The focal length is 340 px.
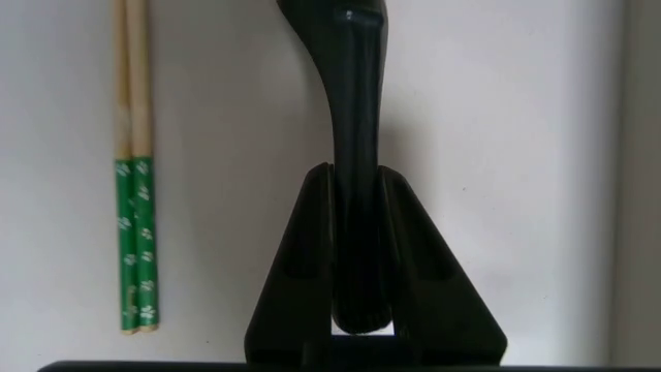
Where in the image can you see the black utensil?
[349,72]

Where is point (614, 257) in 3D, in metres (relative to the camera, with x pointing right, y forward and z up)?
(0.142, 0.165, -0.035)

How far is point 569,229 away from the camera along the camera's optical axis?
6.39 inches

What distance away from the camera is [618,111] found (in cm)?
16.0

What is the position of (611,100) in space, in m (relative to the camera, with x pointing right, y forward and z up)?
(0.136, 0.159, 0.041)

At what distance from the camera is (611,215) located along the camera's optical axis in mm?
164

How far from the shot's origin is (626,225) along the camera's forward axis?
160mm

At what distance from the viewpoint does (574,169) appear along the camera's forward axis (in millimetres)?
161

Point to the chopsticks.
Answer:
[134,207]

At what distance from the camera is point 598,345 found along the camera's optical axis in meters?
0.178

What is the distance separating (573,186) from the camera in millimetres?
162

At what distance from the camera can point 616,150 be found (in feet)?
0.531
